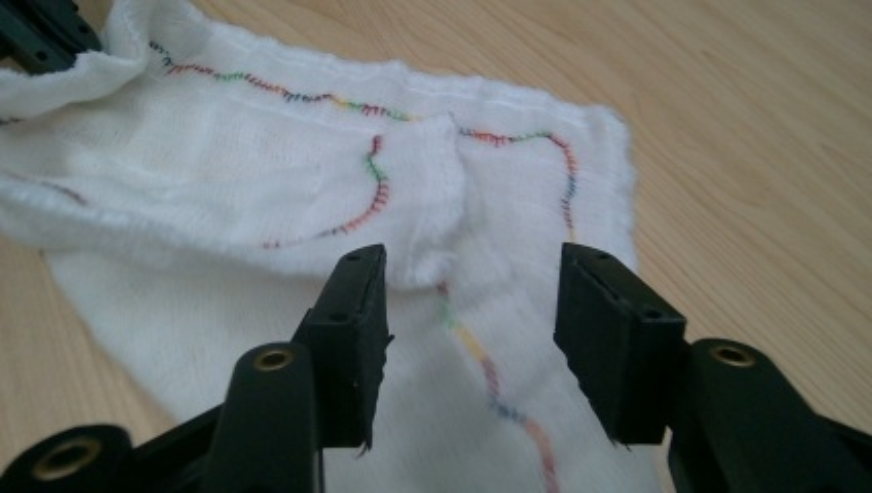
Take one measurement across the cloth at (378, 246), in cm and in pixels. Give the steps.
Actual size ≈ 21.5 cm
Endpoints: (33, 246), (634, 246)
Size in pixels = 634 - 33 = 601 px
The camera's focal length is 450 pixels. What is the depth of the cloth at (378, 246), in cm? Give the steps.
Depth = focal length · actual size / size in pixels = 450 · 21.5 / 601 = 16.1 cm
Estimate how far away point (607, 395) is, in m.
0.08
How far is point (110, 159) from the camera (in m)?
0.17
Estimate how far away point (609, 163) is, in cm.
19.5
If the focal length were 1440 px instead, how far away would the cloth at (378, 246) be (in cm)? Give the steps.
Depth = focal length · actual size / size in pixels = 1440 · 21.5 / 601 = 51.5 cm
